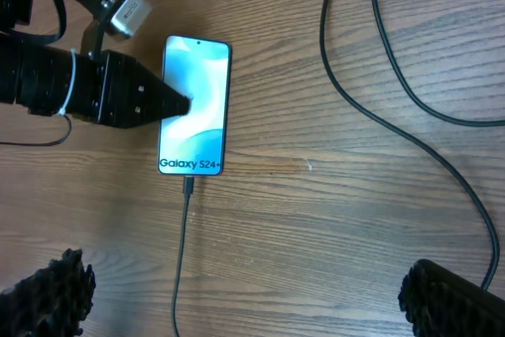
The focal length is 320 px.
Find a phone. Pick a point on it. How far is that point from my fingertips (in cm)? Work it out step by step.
Where the fingertips would meet: at (254, 275), depth ≈ 9.5 cm
Phone: at (196, 58), depth ≈ 37.6 cm
Forward = object depth - fingertip depth = 37.6 - 9.5 = 28.1 cm
Right of the fingertips ≈ -6.8 cm
Down from the fingertips ≈ -15.0 cm
Straight-line distance = √(forward² + right² + down²) = √(28.1² + (-6.8)² + (-15.0)²) = 32.6 cm
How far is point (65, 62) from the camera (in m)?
0.274
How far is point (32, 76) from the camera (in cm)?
26.0
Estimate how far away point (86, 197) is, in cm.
52.1
